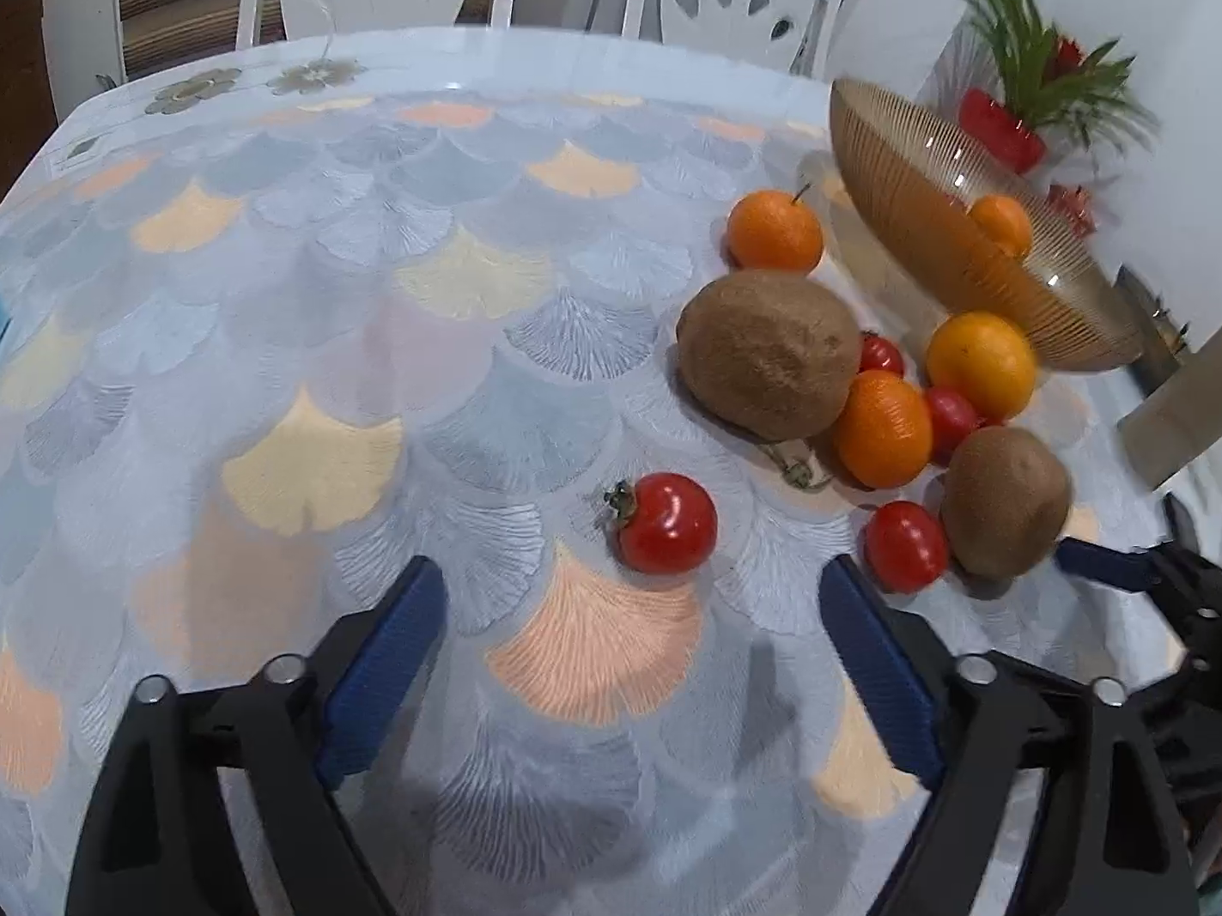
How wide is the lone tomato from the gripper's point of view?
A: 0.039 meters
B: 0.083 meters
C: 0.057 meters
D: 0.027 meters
D

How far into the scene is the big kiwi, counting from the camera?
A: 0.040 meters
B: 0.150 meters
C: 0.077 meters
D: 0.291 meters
B

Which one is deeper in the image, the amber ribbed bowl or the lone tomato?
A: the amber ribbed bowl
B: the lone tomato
A

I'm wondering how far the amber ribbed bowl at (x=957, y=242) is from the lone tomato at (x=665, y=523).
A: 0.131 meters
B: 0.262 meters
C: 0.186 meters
C

